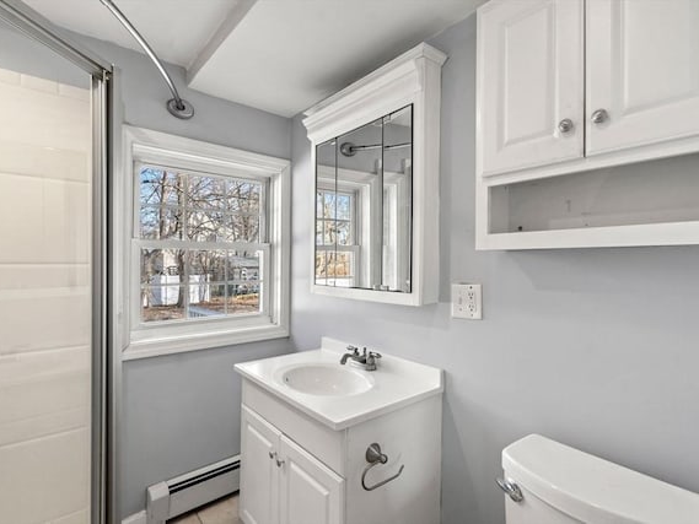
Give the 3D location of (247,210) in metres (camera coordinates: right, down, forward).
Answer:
(-0.64, -0.33, 2.38)

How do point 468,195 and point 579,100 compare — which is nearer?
point 579,100

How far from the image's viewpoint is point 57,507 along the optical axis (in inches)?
53.9

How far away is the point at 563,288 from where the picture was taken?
44.6 inches

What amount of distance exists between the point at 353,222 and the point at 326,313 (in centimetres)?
61

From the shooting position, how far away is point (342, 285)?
71.4 inches

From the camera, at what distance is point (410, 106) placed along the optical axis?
146 cm

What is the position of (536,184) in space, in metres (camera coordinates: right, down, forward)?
(0.60, -0.25, 1.18)

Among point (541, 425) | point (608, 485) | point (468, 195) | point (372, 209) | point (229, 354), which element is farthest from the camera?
point (229, 354)

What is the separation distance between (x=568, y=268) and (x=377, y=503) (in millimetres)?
1003

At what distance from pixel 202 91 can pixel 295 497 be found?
200 centimetres

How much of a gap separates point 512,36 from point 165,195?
1.85m

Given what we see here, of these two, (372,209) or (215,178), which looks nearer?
(372,209)

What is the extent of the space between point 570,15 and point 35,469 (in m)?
2.14

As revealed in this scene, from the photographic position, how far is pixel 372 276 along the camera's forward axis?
5.42 feet

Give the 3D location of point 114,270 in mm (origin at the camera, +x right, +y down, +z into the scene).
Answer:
(-801, 29, 1316)

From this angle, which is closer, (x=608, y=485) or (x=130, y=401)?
(x=608, y=485)

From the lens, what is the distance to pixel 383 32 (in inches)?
58.4

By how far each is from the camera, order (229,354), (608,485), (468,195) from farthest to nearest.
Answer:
(229,354), (468,195), (608,485)

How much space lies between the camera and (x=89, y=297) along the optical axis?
1.30 meters

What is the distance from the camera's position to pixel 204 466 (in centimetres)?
210

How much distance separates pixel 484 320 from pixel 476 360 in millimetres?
153

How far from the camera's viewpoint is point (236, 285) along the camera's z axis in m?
2.36
